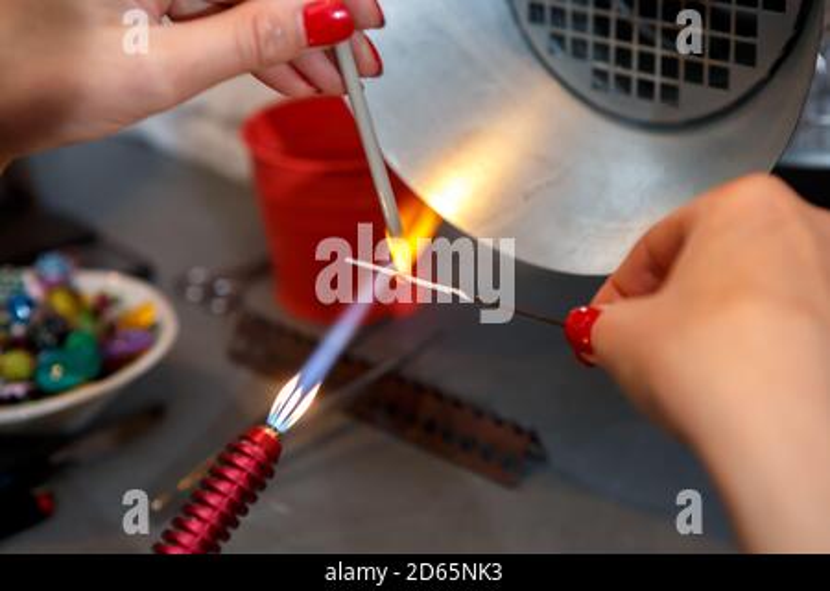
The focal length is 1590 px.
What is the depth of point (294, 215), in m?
0.70
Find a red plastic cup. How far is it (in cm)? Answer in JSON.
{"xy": [316, 196], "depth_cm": 68.8}
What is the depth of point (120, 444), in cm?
64.8
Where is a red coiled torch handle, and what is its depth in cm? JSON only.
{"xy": [224, 495], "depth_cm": 45.8}
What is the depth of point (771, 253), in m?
0.41
